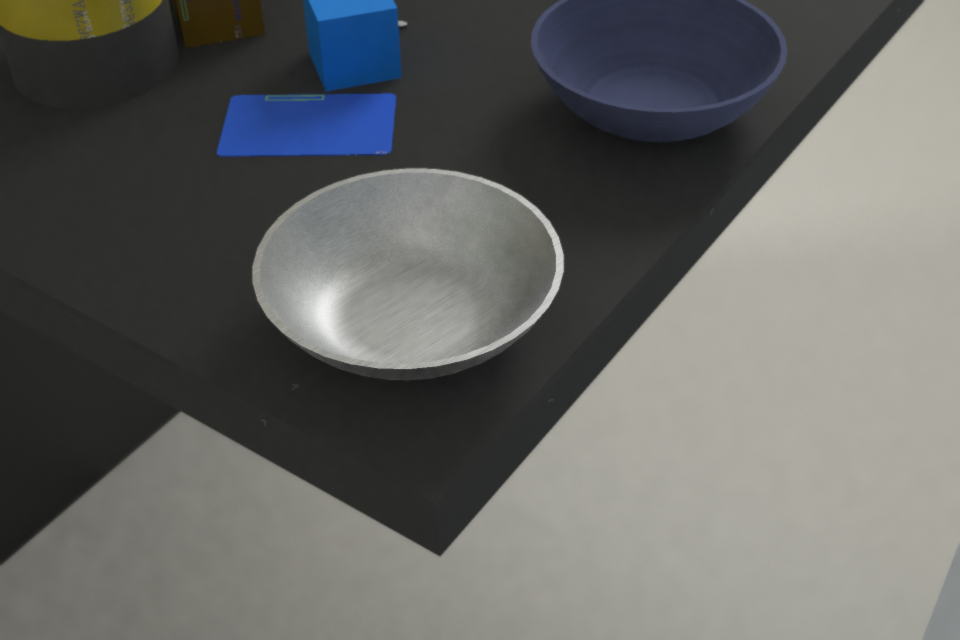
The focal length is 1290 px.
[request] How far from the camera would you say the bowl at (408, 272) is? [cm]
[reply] 56.2 cm.
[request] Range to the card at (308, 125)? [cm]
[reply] 65.2 cm.
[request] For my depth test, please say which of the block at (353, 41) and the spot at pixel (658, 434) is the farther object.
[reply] The spot at pixel (658, 434).
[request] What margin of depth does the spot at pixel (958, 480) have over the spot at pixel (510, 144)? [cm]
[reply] 101.2 cm.
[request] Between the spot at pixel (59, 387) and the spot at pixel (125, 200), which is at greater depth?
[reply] The spot at pixel (59, 387).
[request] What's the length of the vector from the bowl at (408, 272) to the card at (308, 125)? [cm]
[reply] 13.1 cm.
